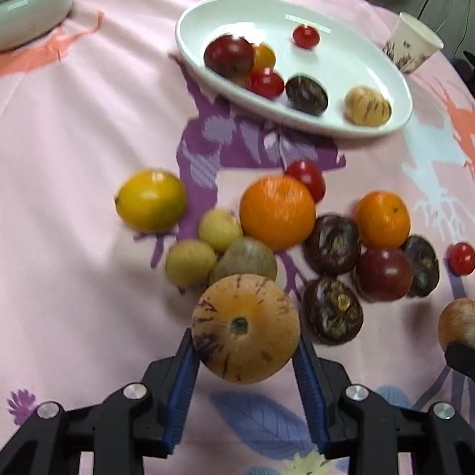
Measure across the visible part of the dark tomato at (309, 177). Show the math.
True span: about 3.0 cm
Endpoints: (293, 162), (325, 192)
Span in pixels = sqrt((325 - 293)^2 + (192 - 162)^2) = 44 px
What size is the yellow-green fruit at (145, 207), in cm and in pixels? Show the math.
True span: about 3.8 cm
Endpoints: (131, 227), (172, 174)
Span in pixels = sqrt((172 - 131)^2 + (227 - 174)^2) = 67 px
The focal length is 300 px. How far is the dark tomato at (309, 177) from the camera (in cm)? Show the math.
Depth = focal length * true span / span in pixels = 300 * 3.0 / 44 = 20.5 cm
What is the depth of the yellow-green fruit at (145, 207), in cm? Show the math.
Depth = focal length * true span / span in pixels = 300 * 3.8 / 67 = 17.0 cm
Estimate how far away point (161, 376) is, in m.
0.089
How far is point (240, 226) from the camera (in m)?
0.176
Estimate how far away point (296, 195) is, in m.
0.170
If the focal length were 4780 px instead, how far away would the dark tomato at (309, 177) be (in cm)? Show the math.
Depth = focal length * true span / span in pixels = 4780 * 3.0 / 44 = 325.9 cm
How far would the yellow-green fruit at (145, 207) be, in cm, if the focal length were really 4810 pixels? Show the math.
Depth = focal length * true span / span in pixels = 4810 * 3.8 / 67 = 272.8 cm
